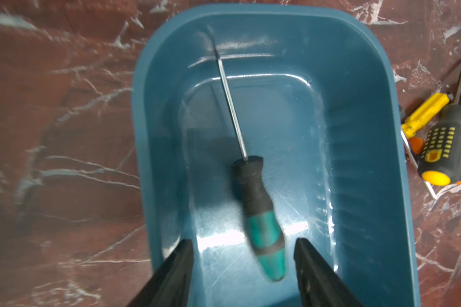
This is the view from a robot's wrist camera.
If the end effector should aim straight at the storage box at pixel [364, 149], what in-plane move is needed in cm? right 10 cm; up 2 cm
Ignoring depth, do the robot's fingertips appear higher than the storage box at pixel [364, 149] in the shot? no
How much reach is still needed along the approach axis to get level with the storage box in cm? 7 cm
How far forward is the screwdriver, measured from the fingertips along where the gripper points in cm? 5 cm
